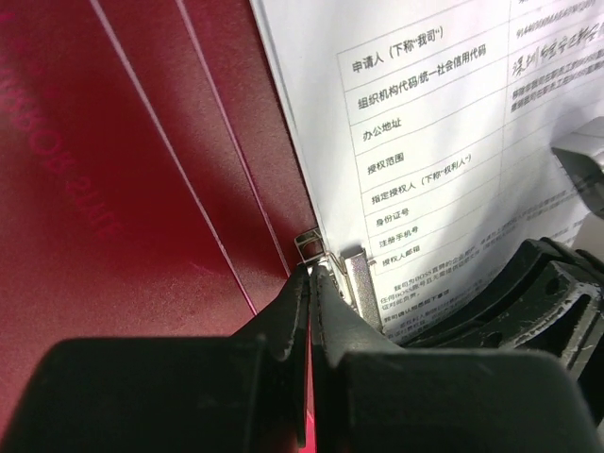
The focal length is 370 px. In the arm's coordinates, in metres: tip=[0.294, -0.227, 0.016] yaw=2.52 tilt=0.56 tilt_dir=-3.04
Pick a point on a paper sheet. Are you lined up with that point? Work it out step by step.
Paper sheet: pixel (444, 142)
Spot straight below the gripper: (309, 274)
Gap right in the image ~ 0.055 m
Gap up in the image ~ 0.048 m
Image right, in the arm's axes = (cos(yaw), sin(yaw)) = (cos(2.52), sin(2.52)) = (-0.813, 0.582)
Image up, in the arm's axes = (-sin(yaw), cos(yaw)) = (-0.582, -0.813)
Move = gap right * image right + gap up * image up = 0.055 * (-0.813, 0.582) + 0.048 * (-0.582, -0.813) = (-0.073, -0.007) m
Goal = tip + move = (0.294, -0.227) + (-0.073, -0.007) = (0.221, -0.234) m
Distance to move = sqrt((-0.073)**2 + (-0.007)**2) = 0.073 m
Lined up (within 0.02 m)? 0.073 >= 0.02, so no
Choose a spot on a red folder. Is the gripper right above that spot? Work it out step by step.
Red folder: pixel (113, 189)
Spot straight below the gripper: (309, 274)
Gap right in the image ~ -0.061 m
Gap up in the image ~ 0.050 m
Image right, in the arm's axes = (cos(yaw), sin(yaw)) = (cos(2.52), sin(2.52)) = (-0.813, 0.582)
Image up, in the arm's axes = (-sin(yaw), cos(yaw)) = (-0.582, -0.813)
Move = gap right * image right + gap up * image up = -0.061 * (-0.813, 0.582) + 0.050 * (-0.582, -0.813) = (0.020, -0.076) m
Goal = tip + move = (0.294, -0.227) + (0.020, -0.076) = (0.314, -0.303) m
Distance to move = sqrt(0.020**2 + (-0.076)**2) = 0.079 m
Lined up (within 0.02 m)? 0.079 >= 0.02, so no
